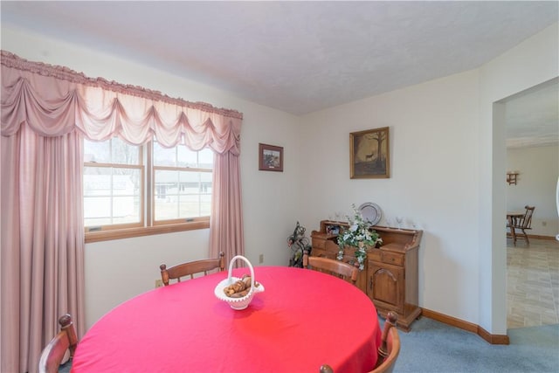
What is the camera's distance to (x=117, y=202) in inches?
94.7

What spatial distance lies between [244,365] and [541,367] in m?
2.53

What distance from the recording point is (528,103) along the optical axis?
326 cm

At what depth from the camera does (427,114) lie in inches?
110

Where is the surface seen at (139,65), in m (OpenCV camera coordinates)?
(-1.34, -1.16, 2.41)

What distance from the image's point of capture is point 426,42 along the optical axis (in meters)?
2.00

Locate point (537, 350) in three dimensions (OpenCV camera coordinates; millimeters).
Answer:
(2192, 1395, 2135)

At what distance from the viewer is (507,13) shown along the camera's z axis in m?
1.65

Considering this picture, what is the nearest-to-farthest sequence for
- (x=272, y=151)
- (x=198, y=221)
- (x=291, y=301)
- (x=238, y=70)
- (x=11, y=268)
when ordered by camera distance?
(x=291, y=301) → (x=11, y=268) → (x=238, y=70) → (x=198, y=221) → (x=272, y=151)

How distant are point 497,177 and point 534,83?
797 mm

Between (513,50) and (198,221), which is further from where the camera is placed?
(198,221)

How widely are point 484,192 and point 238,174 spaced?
256 cm

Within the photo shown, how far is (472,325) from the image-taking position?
2.45 metres

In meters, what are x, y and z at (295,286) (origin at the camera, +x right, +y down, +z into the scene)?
(0.10, 0.61, 1.54)

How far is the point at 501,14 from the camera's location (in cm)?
166

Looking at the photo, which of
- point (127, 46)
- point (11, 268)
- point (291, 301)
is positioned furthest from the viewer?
point (127, 46)

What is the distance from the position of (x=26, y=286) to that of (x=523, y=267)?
6.60 metres

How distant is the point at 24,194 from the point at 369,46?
286 cm

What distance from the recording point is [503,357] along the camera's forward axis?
206 cm

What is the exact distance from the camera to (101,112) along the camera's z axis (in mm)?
2137

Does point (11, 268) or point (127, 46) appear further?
point (127, 46)

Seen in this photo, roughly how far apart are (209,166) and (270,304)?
6.89 feet
